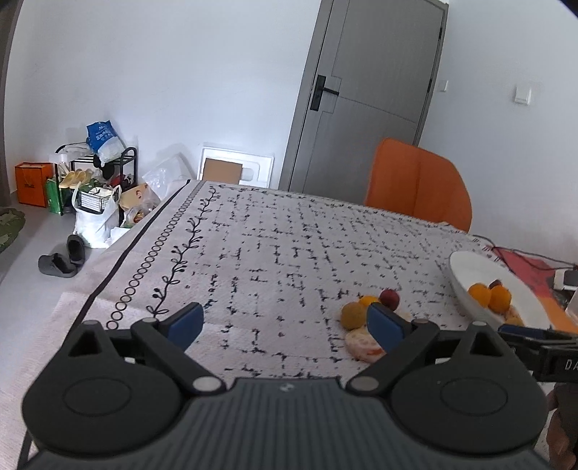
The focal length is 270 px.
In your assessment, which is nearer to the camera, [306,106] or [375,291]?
[375,291]

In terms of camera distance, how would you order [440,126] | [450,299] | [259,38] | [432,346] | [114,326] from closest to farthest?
[432,346], [114,326], [450,299], [259,38], [440,126]

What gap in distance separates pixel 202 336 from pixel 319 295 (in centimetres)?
12.4

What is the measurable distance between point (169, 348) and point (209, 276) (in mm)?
187

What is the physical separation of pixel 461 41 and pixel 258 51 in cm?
130.1

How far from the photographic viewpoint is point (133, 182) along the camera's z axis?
1.606m

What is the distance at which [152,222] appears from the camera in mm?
325

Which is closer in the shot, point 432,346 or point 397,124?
point 432,346

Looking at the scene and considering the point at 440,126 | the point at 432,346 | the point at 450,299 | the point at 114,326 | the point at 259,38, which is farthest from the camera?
the point at 440,126

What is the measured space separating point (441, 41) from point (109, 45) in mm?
2259

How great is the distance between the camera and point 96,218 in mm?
1246

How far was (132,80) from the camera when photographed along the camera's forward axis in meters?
1.302

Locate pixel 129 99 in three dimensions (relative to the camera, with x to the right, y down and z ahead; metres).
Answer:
(-1.036, -0.932, 1.370)

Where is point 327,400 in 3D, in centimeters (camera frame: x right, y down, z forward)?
(0.9, 3.6, 5.3)

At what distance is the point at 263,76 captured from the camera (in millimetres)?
1396

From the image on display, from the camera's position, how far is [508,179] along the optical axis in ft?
2.856

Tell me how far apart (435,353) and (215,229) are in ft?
1.010

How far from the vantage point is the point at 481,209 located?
3.441 ft

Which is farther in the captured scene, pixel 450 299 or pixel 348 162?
pixel 348 162

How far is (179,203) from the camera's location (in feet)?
1.271

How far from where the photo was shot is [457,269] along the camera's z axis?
1.115ft

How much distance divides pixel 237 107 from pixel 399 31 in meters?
1.196

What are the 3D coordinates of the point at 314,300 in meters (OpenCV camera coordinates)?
(0.028, 0.058, 0.261)
